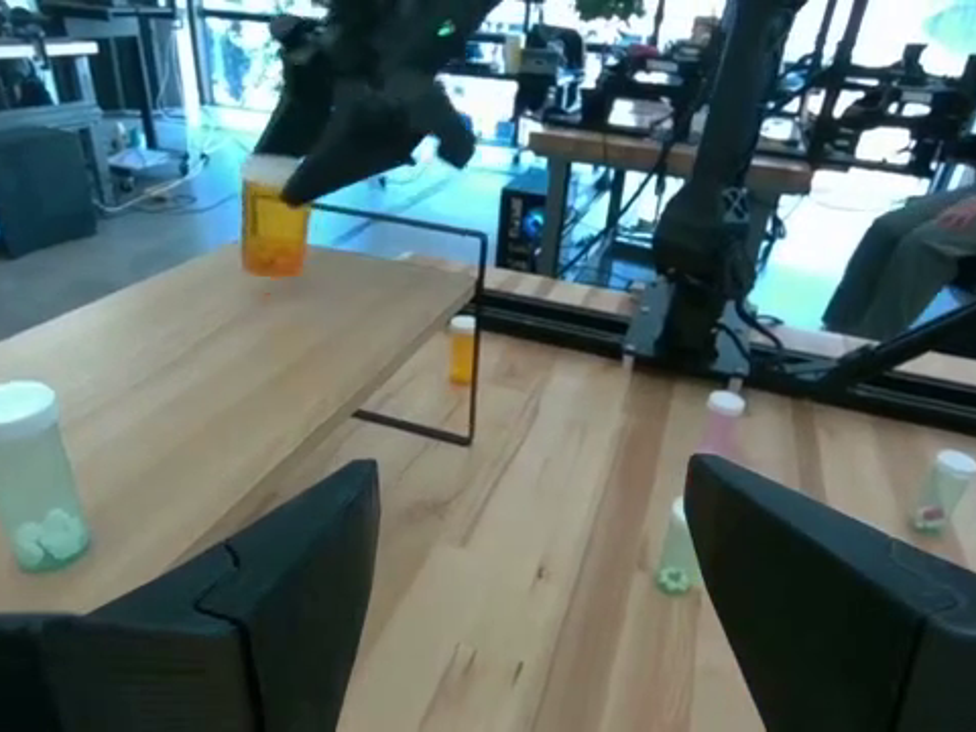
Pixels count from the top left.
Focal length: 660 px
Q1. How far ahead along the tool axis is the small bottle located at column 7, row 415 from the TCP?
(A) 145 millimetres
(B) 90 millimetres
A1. (B) 90 millimetres

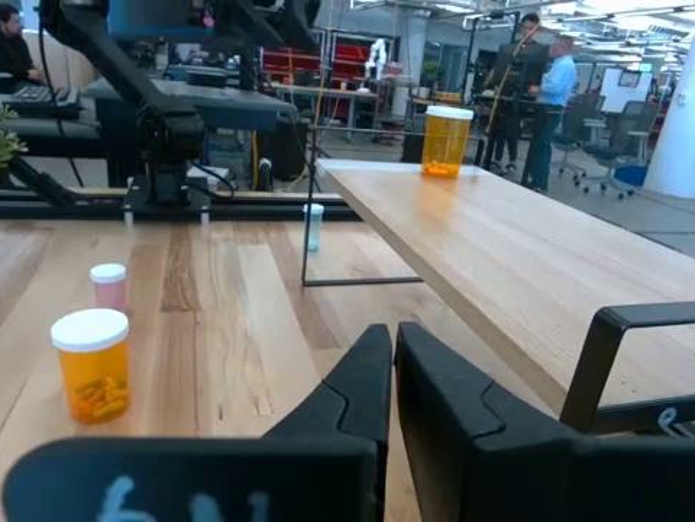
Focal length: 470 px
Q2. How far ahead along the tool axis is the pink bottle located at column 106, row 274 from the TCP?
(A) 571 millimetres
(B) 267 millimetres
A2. (B) 267 millimetres

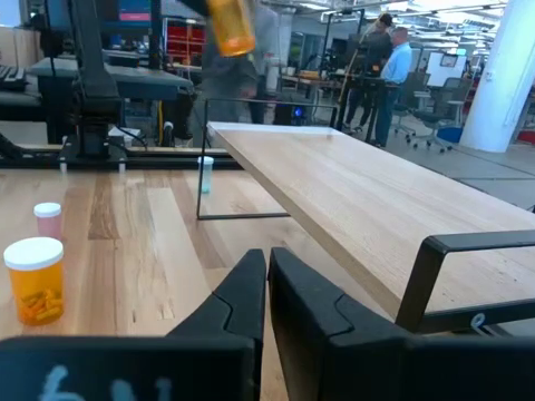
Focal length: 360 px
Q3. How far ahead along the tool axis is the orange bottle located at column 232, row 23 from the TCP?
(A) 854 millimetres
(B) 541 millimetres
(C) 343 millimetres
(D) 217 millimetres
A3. (C) 343 millimetres

